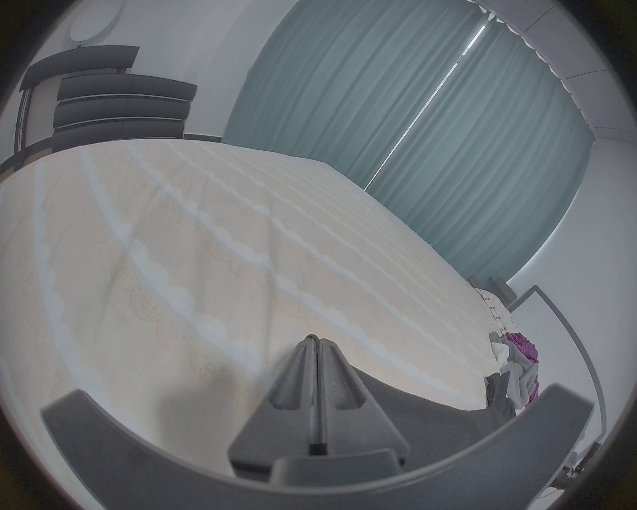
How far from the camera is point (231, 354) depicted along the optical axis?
3.53 inches

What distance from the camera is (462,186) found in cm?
106.3

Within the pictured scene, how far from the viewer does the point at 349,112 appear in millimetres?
1124

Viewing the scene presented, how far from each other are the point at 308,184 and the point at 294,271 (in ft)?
1.12

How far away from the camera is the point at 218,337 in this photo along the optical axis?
93mm

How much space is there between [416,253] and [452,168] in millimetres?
1066

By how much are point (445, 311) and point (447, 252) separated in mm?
1308

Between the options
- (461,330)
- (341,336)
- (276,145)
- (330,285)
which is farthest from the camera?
(276,145)

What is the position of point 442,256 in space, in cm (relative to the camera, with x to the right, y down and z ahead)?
(111.5, 0.7, 134.0)

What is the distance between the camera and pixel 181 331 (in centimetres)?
8.2

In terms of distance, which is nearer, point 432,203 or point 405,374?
point 405,374

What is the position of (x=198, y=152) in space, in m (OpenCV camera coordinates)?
(-0.227, -0.196, 0.258)

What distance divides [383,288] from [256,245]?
0.619 ft

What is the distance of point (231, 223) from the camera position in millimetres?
175

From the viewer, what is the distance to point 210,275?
121 mm

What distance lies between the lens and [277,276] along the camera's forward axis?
0.519 feet

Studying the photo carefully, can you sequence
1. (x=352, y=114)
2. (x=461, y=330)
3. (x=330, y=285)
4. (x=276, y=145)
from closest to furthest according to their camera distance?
(x=330, y=285) < (x=461, y=330) < (x=352, y=114) < (x=276, y=145)

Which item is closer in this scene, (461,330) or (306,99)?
(461,330)

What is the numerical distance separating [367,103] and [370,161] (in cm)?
48.4

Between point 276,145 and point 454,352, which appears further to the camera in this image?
point 276,145

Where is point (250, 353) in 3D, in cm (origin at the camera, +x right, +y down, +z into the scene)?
(-4.2, 6.2, 9.6)

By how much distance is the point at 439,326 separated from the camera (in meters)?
0.27

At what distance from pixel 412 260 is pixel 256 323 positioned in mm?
483
